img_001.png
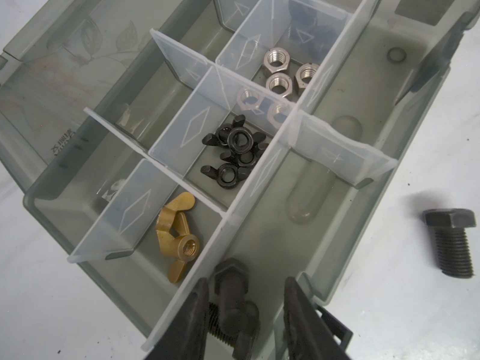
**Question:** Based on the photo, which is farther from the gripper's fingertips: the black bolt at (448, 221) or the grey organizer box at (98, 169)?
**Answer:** The grey organizer box

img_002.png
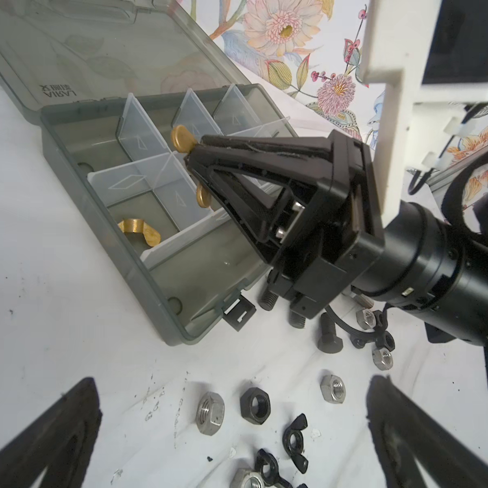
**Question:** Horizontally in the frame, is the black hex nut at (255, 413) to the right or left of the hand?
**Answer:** Right

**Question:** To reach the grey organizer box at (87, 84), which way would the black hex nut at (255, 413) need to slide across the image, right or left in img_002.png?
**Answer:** Left

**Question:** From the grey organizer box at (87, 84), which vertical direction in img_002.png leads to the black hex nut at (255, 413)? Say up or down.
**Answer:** Down

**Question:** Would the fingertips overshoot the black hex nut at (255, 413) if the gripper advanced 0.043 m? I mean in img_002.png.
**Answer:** No

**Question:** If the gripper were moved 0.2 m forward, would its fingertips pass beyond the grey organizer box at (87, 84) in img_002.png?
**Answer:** No

